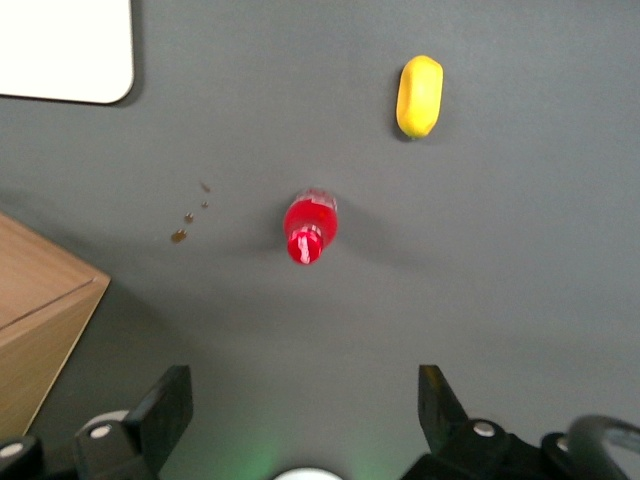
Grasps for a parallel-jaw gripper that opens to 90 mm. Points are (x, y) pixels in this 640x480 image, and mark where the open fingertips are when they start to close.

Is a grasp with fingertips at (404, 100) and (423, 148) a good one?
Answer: No

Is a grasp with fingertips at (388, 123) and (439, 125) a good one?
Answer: Yes

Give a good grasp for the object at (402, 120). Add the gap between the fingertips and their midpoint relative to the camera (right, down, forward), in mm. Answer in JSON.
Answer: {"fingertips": [[389, 97], [444, 100]], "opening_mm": 61, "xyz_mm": [102, -157, 426]}

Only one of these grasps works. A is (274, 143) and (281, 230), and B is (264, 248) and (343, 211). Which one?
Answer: B

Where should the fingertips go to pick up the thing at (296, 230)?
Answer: [[303, 194], [308, 276]]

